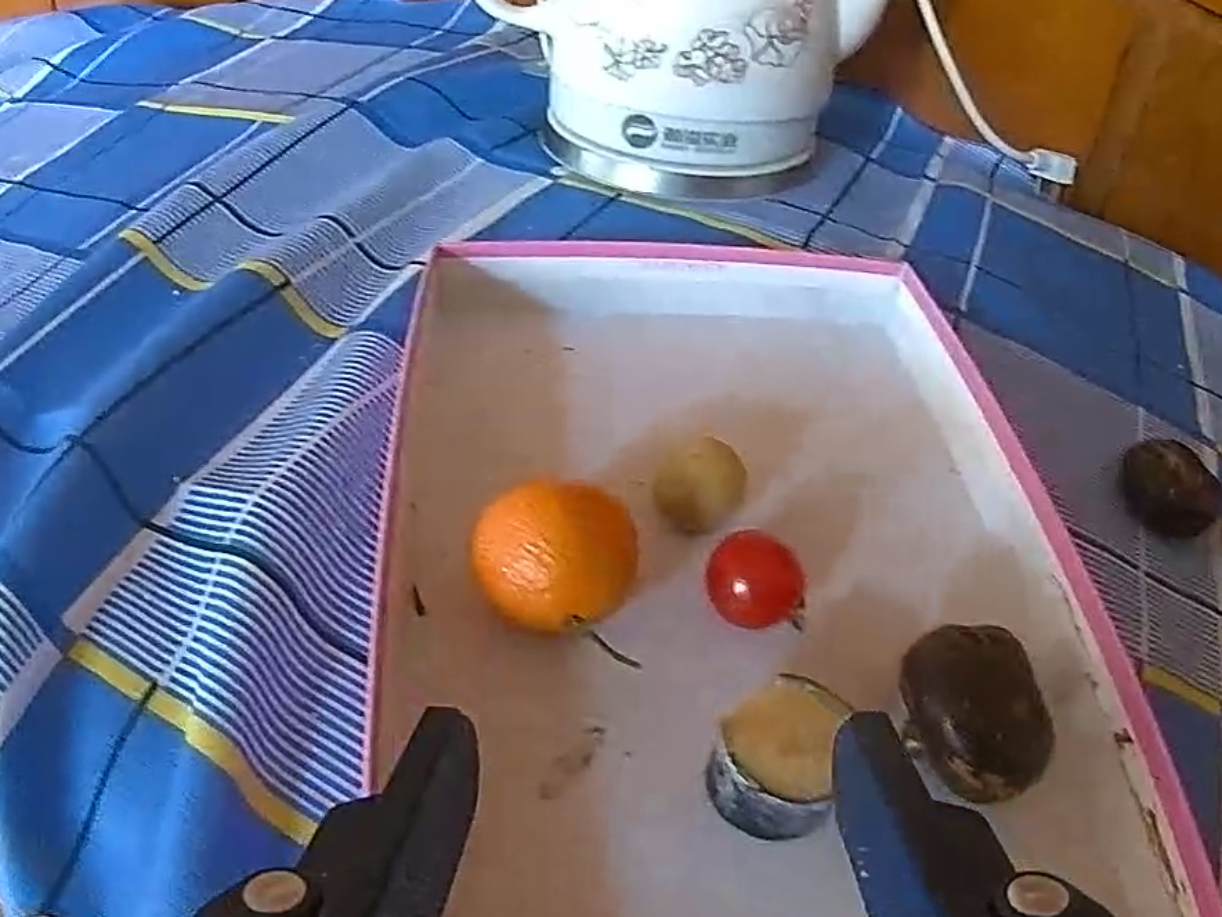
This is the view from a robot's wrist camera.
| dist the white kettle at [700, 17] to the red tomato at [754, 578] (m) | 0.272 |
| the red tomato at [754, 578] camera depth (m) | 0.214 |
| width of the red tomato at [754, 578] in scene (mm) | 25 |
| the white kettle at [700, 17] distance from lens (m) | 0.341 |
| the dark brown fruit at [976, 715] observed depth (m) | 0.181 |
